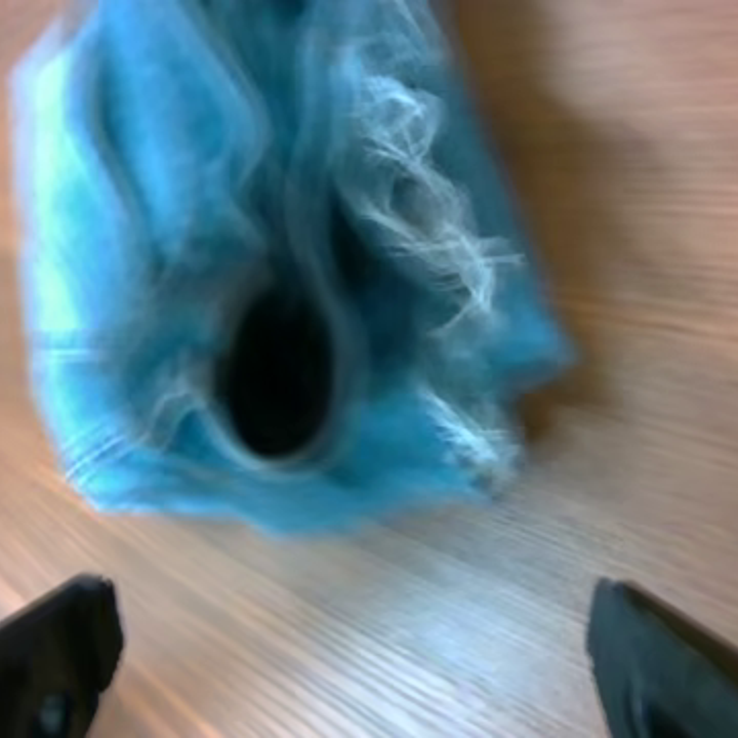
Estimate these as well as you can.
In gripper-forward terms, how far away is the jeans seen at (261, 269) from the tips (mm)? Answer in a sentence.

To be level with the jeans seen at (261, 269), the gripper must still advance 111 mm.

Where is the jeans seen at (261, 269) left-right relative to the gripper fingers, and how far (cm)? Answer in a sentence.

The lateral move that lines the hand up with the jeans seen at (261, 269) is 2.7 cm left.

